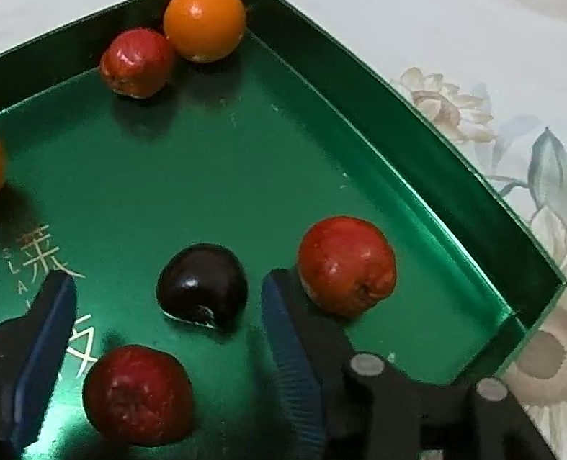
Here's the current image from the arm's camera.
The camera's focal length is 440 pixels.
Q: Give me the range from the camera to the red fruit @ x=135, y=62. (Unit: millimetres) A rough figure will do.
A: Roughly 169 mm.
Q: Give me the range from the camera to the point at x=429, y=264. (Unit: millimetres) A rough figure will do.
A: Roughly 173 mm.
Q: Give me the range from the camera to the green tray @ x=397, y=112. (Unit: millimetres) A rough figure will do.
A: Roughly 174 mm.
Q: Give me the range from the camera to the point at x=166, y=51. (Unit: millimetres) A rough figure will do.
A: Roughly 178 mm.
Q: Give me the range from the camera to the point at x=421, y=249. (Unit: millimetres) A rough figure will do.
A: Roughly 175 mm.
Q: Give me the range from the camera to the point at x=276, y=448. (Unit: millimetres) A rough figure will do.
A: Roughly 134 mm.
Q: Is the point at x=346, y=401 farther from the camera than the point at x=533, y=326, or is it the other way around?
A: That would be the point at x=533, y=326.
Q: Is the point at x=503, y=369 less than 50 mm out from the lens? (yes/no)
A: No.
